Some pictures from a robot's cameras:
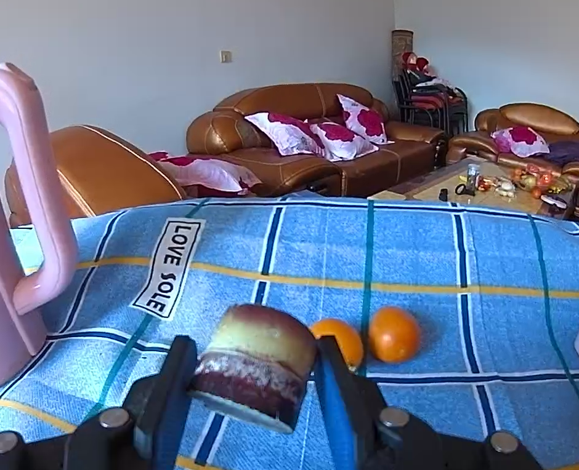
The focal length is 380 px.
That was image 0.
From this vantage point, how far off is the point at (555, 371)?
approx. 20.4 cm

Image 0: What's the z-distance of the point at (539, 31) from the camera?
approx. 285.9 cm

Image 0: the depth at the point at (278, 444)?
approx. 17.7 cm

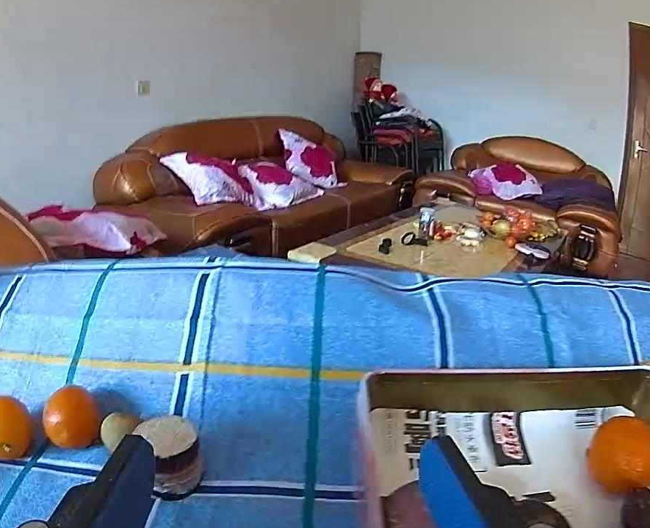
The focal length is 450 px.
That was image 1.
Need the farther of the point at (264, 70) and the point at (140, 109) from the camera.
the point at (264, 70)

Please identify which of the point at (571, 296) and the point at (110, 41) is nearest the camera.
the point at (571, 296)

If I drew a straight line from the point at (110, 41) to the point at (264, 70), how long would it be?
approx. 131.7 cm

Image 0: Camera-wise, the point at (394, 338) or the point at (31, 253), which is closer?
the point at (394, 338)

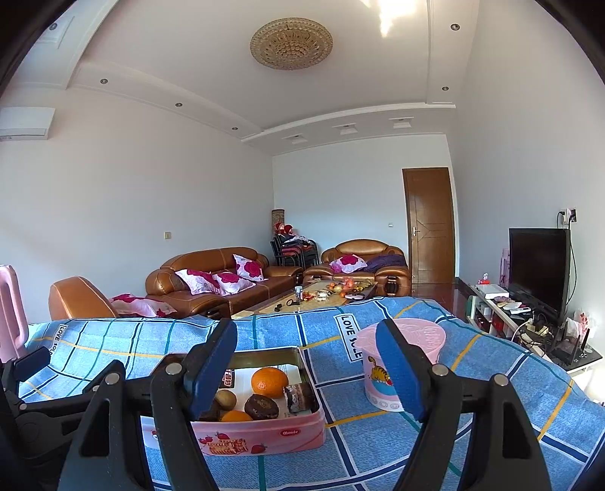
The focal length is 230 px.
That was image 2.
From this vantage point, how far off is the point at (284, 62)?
approx. 169.0 cm

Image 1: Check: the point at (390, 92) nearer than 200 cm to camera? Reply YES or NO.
NO

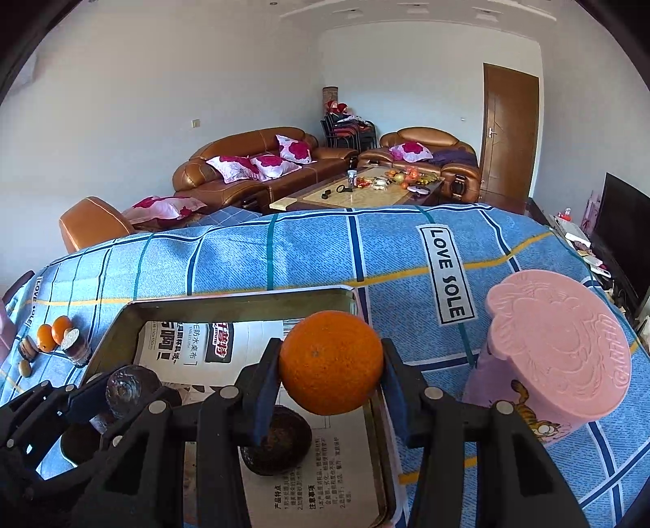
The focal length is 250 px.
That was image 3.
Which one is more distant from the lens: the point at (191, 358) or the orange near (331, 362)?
the point at (191, 358)

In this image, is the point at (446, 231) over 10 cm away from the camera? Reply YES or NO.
YES

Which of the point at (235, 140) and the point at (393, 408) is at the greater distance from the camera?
the point at (235, 140)

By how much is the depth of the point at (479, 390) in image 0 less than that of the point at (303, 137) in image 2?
364.1 cm

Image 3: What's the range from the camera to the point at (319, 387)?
approx. 8.9 cm

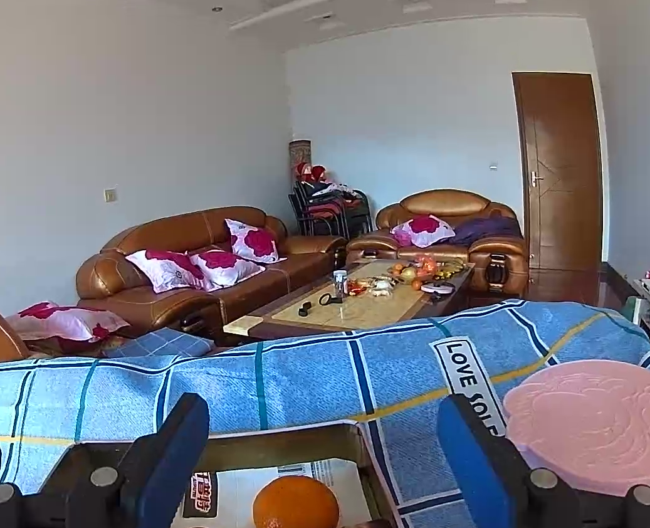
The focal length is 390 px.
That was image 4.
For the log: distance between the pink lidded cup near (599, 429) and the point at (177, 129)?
approx. 339.0 cm

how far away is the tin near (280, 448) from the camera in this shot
approx. 22.5 cm

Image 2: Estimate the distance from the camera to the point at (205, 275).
approx. 229.4 cm

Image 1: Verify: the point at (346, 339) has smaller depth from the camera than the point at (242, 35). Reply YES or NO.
YES

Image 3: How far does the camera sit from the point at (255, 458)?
approx. 9.7 cm

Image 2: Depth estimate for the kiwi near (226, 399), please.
approx. 22.5 cm

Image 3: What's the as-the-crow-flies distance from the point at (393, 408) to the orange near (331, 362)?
approx. 3.0 cm

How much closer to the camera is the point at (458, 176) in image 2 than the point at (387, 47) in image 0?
73.3 cm

